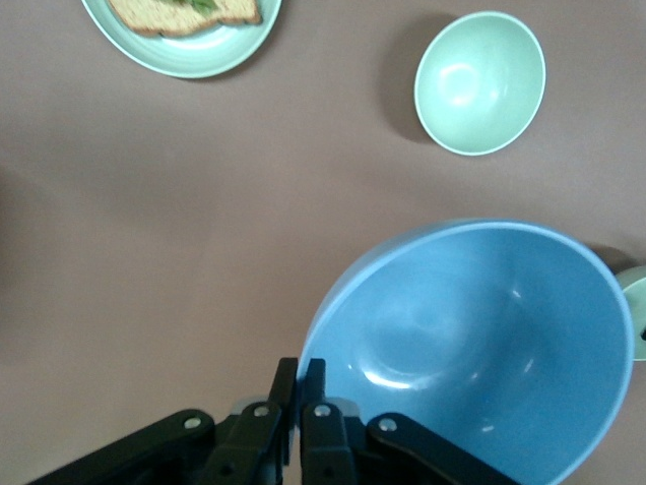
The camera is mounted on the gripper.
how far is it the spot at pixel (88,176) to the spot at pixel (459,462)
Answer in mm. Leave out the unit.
489
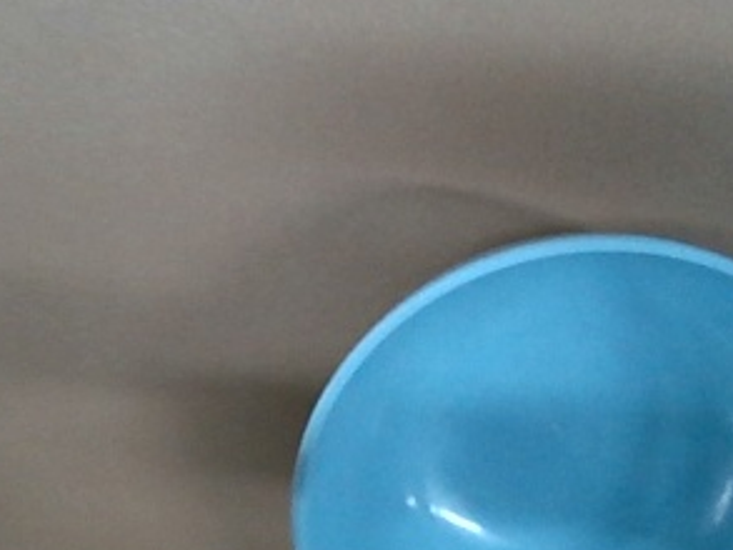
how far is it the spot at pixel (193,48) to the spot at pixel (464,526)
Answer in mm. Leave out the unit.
147
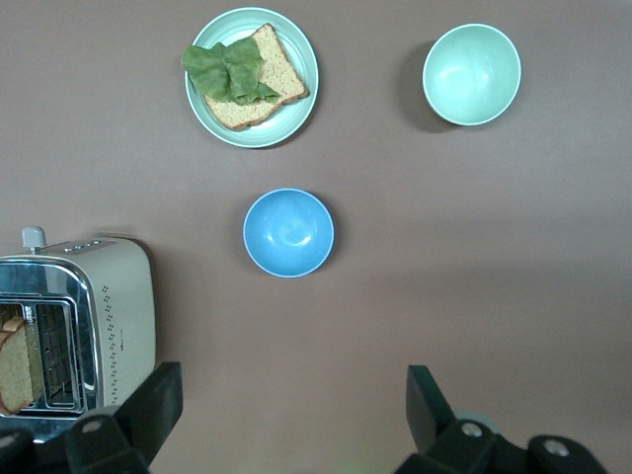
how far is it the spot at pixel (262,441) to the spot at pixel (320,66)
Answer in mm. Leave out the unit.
645
